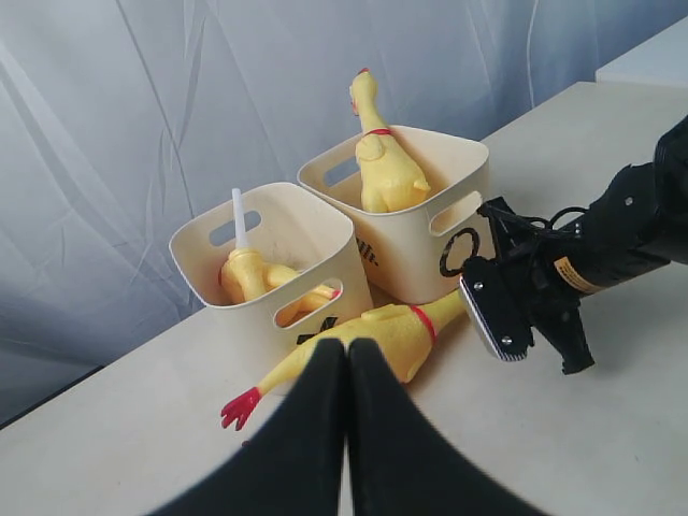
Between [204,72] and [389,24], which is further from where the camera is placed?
[389,24]

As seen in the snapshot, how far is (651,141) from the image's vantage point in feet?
2.656

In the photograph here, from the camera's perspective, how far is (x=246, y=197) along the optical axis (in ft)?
2.386

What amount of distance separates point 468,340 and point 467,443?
0.127m

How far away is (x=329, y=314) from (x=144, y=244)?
440 millimetres

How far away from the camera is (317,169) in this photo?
0.763 meters

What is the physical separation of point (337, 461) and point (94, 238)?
0.843 m

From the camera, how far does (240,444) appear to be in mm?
553

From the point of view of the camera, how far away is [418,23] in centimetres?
94.7

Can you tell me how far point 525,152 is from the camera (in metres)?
0.901

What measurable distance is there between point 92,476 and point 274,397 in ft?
0.689

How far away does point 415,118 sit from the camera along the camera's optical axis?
1029mm

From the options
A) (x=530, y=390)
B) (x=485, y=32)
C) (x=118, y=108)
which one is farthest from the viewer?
(x=485, y=32)

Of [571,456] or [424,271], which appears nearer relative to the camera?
[571,456]

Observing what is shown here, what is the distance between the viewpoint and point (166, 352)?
0.724 m

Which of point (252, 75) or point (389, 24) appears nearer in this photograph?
point (252, 75)

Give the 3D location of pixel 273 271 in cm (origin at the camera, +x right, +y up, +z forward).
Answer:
(-8.5, -4.6, 64.9)

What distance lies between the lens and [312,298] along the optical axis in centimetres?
59.1

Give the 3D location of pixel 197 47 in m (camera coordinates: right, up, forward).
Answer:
(-0.216, 0.276, 0.792)

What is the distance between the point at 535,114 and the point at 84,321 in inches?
35.08

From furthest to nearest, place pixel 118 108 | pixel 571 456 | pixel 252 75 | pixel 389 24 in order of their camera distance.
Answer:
pixel 389 24 > pixel 252 75 > pixel 118 108 > pixel 571 456

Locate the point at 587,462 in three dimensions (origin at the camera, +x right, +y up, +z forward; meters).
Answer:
(0.198, -0.185, 0.433)

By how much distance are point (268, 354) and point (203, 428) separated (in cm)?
12.6
